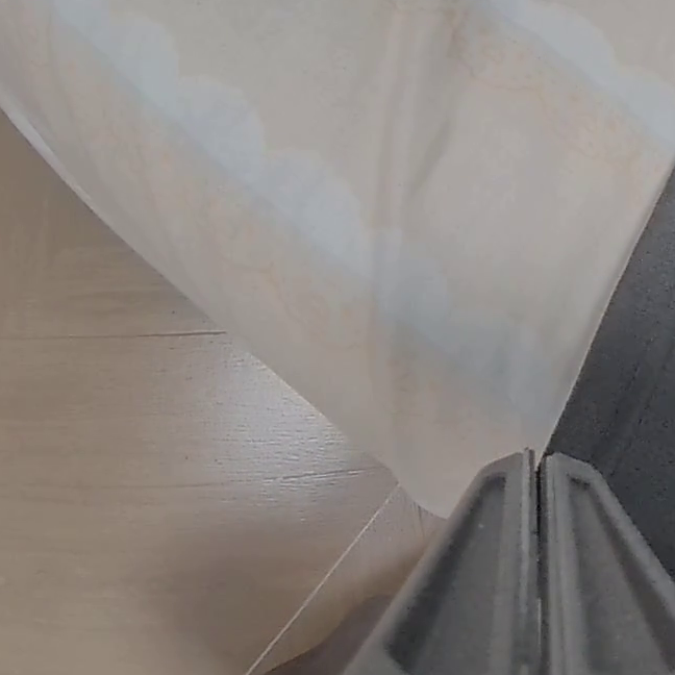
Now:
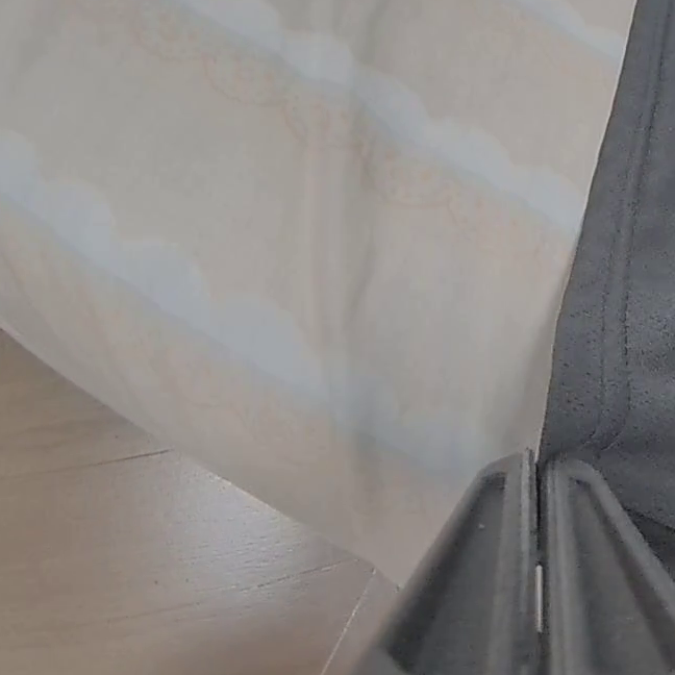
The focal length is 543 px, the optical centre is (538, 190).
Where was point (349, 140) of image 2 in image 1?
[441, 7]
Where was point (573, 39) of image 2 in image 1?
out of view
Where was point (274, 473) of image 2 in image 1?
[304, 352]
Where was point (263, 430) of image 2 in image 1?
[298, 303]
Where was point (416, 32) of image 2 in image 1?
out of view
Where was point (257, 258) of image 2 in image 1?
[323, 116]
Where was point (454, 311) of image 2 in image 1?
[529, 207]
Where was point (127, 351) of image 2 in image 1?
[171, 199]
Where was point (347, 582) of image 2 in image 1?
[371, 489]
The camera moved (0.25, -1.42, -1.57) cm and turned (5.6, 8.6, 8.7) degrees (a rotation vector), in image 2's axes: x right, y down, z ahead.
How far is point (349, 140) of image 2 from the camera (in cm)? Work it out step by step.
Same point in image 1: (441, 7)
Lens distortion: too large to triangulate
Depth by eye ≈ 15.0 cm
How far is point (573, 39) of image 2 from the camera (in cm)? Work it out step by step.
Same point in image 1: out of view, so can't triangulate
Depth by eye ≈ 20.4 cm
